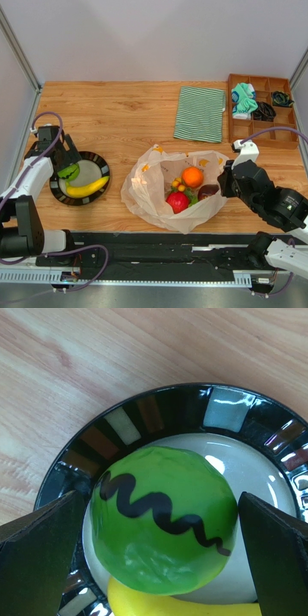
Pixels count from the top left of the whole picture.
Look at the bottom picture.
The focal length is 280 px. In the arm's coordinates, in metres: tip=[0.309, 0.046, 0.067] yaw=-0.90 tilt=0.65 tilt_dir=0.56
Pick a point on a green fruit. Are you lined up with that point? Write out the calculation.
Green fruit: pixel (164, 520)
Spot straight below the gripper: (160, 499)
Gap right in the picture ≈ -0.001 m
Gap up in the picture ≈ 0.003 m
Picture right, in the arm's axes = (cos(yaw), sin(yaw)) = (cos(-0.90), sin(-0.90)) = (0.622, -0.783)
Picture up, in the arm's axes = (-sin(yaw), cos(yaw)) = (0.783, 0.622)
Move = gap right × picture right + gap up × picture up = -0.001 × (0.622, -0.783) + 0.003 × (0.783, 0.622) = (0.002, 0.003) m
Target = tip + move = (0.309, 0.046) + (0.002, 0.003) = (0.311, 0.049) m
Length of the move = √(0.002² + 0.003²) = 0.004 m
Lined up (within 0.02 m)? 0.004 < 0.02, so yes
